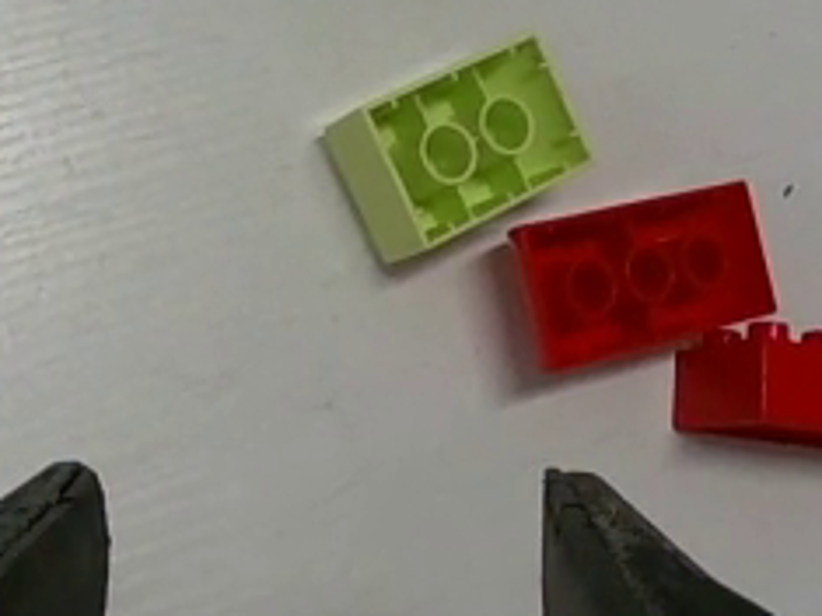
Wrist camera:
Prompt: To correct an aim that landed on the red studded plastic brick at [641, 278] when the lime green brick at [452, 148] was the target, which way in the image should it move, left or right?
A. right
B. left
Response: B. left

Prompt: Reading the image from its left edge, does the red studded plastic brick at [641, 278] come later than the lime green brick at [452, 148]?
A. yes
B. no
Response: A. yes

